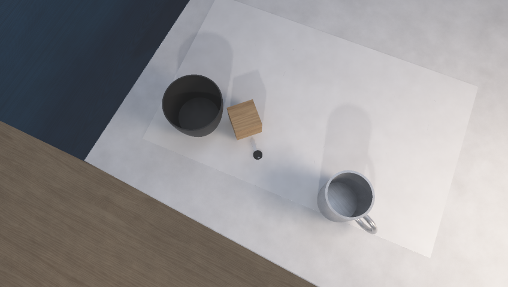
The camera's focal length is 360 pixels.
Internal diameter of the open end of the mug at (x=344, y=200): 0.077m
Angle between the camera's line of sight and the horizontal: 74 degrees
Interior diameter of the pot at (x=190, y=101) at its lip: 0.111m
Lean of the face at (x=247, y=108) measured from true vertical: 90 degrees
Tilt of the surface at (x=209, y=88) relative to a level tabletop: 82 degrees
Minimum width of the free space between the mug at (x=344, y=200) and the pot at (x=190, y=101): 0.235m
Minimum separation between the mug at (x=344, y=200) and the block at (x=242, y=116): 0.167m
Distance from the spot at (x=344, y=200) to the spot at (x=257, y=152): 0.199m
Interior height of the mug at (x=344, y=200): 0.095m
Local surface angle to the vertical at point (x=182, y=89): 8 degrees
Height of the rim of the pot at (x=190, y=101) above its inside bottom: 0.080m
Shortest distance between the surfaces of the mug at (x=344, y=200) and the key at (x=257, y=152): 0.134m
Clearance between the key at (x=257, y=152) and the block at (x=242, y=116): 0.007m
